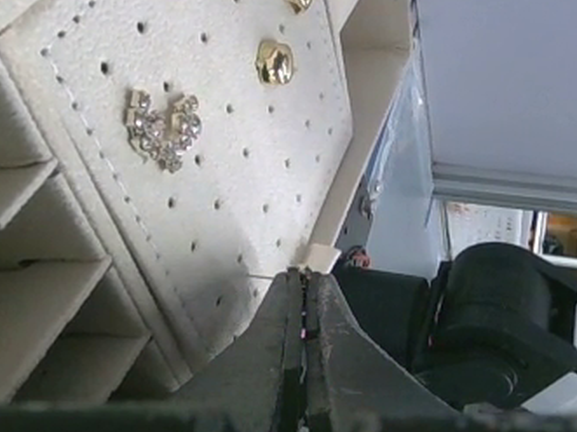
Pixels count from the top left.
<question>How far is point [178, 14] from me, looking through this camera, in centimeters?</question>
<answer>12.3 cm</answer>
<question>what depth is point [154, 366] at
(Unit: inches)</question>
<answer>5.0 in</answer>
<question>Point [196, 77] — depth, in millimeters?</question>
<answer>129 mm</answer>
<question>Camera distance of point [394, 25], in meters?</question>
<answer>0.240 m</answer>
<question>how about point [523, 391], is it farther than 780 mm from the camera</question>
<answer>no</answer>
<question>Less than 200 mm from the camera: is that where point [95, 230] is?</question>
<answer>yes</answer>
